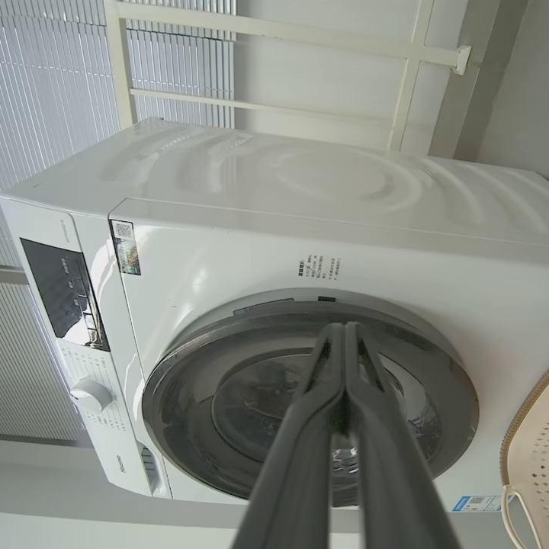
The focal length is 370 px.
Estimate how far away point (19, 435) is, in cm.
215.7
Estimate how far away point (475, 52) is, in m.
1.014
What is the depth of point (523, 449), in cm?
57.9
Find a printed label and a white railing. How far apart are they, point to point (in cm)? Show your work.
Printed label: pixel (124, 241), depth: about 41.2 cm
White railing: pixel (412, 50), depth: about 103.2 cm
Offset across the image: about 74.7 cm
Depth offset = 103.2 - 41.2 = 62.0 cm
Distance = sqrt(offset across the image^2 + depth offset^2) = sqrt(74.7^2 + 62.0^2) = 97.1 cm
